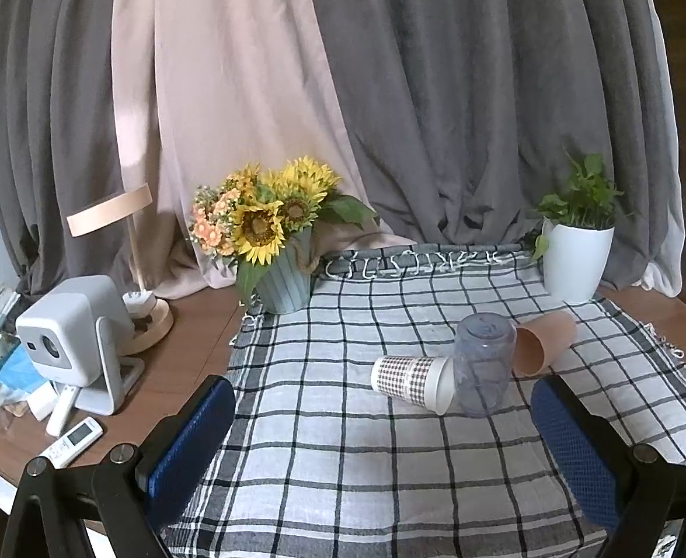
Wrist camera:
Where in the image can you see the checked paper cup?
(x=414, y=381)
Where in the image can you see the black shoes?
black shoes not visible
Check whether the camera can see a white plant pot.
yes
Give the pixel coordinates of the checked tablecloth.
(x=364, y=476)
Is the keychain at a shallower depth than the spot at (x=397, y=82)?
not in the image
